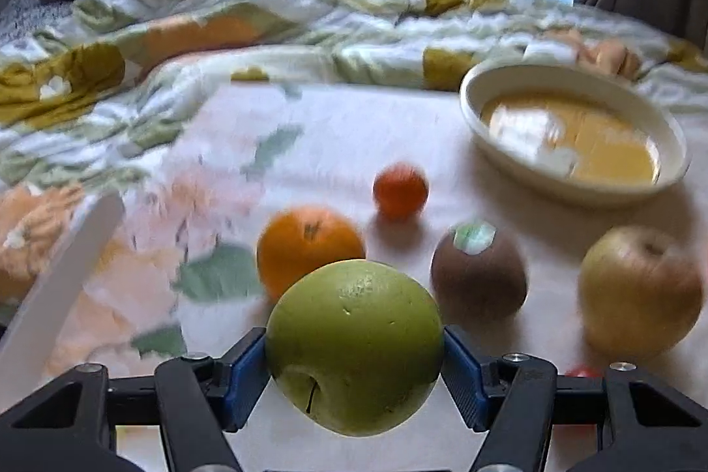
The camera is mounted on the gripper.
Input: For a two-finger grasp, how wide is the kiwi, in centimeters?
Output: Around 5.1 cm.
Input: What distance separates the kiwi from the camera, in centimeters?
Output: Around 23.6 cm.
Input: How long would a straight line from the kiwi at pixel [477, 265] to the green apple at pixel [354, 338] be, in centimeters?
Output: Around 13.3 cm.
